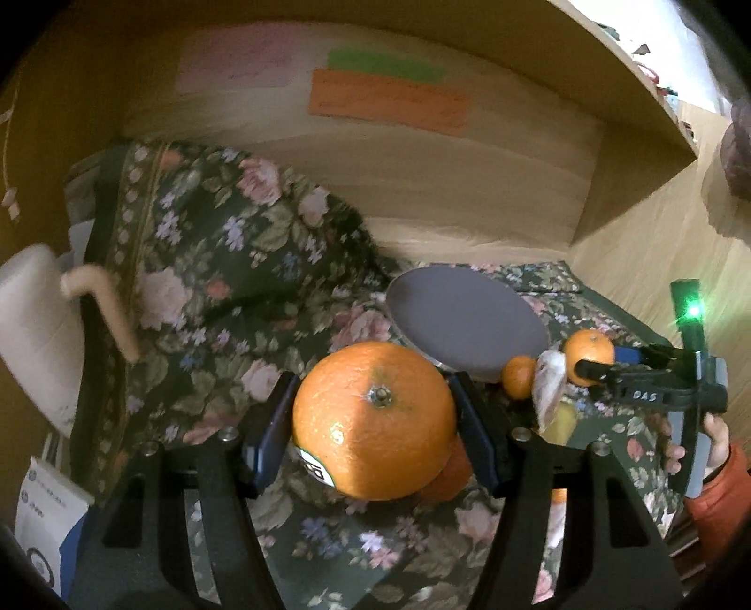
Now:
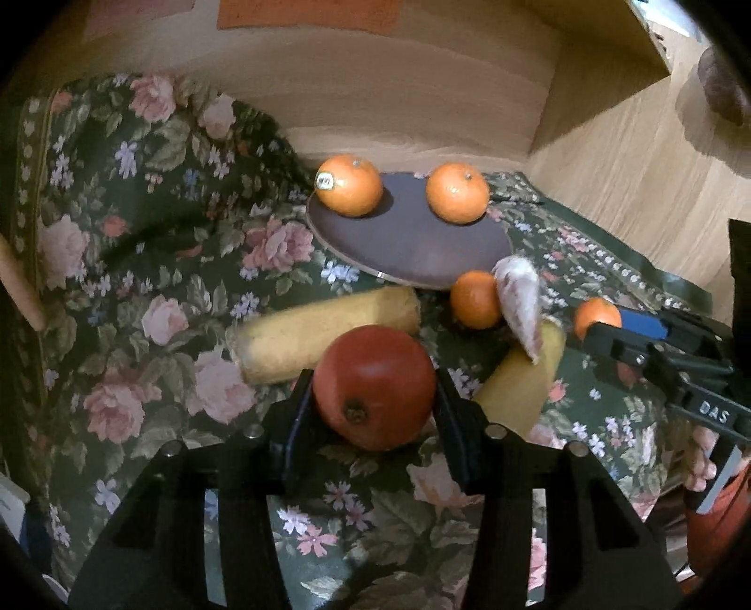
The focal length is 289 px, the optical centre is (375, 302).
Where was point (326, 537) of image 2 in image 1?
[393, 555]
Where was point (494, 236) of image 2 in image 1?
[536, 328]
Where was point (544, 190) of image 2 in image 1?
[583, 279]
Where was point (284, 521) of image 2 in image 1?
[363, 542]
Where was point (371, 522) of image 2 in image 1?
[426, 546]
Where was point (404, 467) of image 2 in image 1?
[453, 510]
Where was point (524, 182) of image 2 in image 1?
[566, 271]
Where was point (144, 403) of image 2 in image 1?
hidden
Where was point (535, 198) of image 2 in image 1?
[575, 288]
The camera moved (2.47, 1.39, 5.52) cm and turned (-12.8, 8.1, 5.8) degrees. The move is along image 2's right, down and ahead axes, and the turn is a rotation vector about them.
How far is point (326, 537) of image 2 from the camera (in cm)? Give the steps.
In image 1: (393, 555)
Lens distortion: too large to triangulate
Estimated depth ≈ 8.9 cm
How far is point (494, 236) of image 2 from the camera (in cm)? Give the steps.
In image 1: (536, 328)
Lens distortion: too large to triangulate
Estimated depth ≈ 27.0 cm
